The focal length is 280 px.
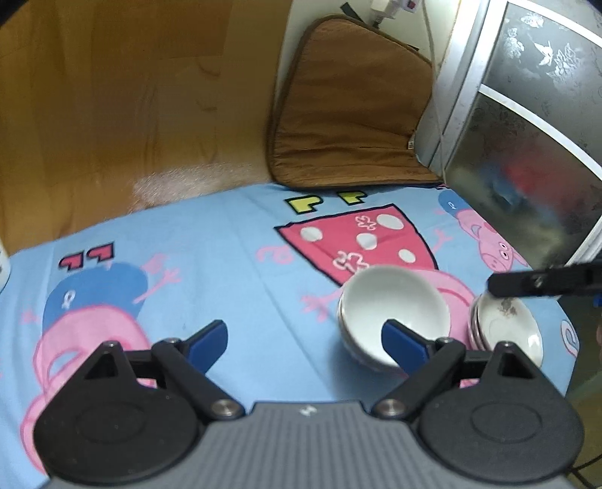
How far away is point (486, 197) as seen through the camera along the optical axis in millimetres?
584

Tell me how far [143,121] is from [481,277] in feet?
1.696

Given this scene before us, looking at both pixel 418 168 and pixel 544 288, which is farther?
pixel 418 168

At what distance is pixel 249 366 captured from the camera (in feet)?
0.693

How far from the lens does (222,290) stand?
0.260 meters

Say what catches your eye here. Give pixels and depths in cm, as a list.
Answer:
- cartoon-print worktop (233, 271): 28.0 cm

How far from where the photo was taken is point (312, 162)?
464 millimetres

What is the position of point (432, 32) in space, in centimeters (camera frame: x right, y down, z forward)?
(26.9, -49.0, 41.3)

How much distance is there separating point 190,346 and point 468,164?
72.0 centimetres

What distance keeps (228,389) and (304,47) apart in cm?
43.5

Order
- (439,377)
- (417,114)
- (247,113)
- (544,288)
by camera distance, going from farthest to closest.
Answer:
(417,114) → (247,113) → (544,288) → (439,377)

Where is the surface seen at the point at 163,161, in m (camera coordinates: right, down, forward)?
(-0.212, -0.141, 0.353)

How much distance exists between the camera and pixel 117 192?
319mm

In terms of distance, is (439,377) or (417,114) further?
(417,114)

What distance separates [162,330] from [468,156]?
2.357 feet

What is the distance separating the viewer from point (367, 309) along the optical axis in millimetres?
219

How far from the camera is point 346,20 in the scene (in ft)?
1.037

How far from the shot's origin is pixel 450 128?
22.98 inches
